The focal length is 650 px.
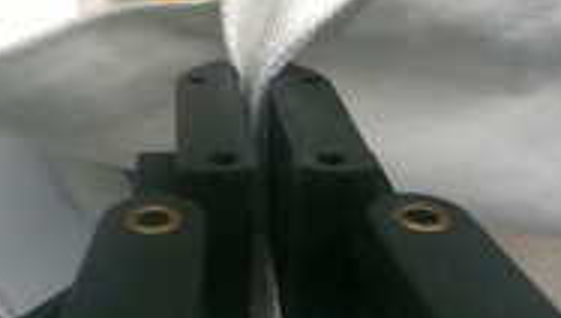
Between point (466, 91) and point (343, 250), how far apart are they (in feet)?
0.23

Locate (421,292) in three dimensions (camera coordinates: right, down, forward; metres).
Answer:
(0.014, 0.013, 0.066)

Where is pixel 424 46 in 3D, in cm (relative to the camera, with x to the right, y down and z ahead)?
(2.8, -2.3, 13.4)

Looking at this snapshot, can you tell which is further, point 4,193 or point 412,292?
point 4,193

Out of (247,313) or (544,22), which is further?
(544,22)

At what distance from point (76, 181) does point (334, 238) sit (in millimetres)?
206

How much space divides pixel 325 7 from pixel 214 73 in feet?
0.07

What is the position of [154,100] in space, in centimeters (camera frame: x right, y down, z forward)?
(-2.7, -1.2, 13.4)

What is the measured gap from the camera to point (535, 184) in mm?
156

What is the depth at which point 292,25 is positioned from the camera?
0.374ft

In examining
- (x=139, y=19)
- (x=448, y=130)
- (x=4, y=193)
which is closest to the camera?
(x=139, y=19)

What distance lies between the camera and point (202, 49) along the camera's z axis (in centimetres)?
12.9

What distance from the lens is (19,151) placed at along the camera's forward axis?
11.26 inches

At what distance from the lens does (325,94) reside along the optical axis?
10.4 cm

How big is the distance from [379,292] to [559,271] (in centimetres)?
23.4

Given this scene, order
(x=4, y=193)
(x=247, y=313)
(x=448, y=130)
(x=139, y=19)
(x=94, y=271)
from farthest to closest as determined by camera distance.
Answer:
(x=4, y=193)
(x=448, y=130)
(x=139, y=19)
(x=247, y=313)
(x=94, y=271)

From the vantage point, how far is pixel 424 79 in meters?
0.14

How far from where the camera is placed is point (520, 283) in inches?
2.70

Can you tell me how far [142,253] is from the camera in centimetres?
7.0

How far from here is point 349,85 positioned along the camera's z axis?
13.9 cm

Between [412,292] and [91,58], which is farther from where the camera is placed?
[91,58]

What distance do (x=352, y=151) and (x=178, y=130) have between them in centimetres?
2.5

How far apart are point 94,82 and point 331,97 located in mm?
52
